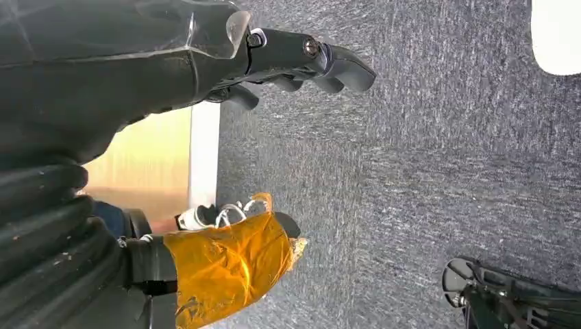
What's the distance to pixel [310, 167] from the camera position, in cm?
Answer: 75.5
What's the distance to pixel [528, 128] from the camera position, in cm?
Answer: 41.2
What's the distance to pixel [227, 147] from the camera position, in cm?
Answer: 107.9
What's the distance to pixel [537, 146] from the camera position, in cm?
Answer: 40.5
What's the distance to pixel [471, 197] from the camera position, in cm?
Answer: 46.9
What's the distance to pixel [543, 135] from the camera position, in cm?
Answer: 40.0
